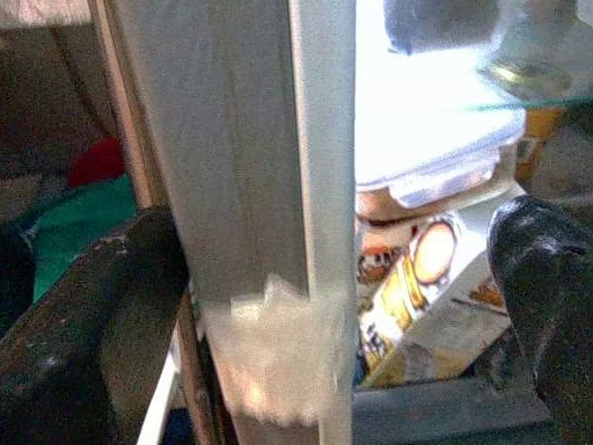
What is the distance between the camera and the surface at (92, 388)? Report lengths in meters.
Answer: 0.063 m
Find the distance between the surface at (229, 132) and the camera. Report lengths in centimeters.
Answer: 7.4 cm
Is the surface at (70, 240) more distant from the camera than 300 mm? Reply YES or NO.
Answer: YES
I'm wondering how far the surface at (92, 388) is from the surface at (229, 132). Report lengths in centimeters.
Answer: 4.1 cm
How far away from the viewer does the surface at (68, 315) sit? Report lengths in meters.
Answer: 0.064 m
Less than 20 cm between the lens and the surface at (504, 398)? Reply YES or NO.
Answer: NO
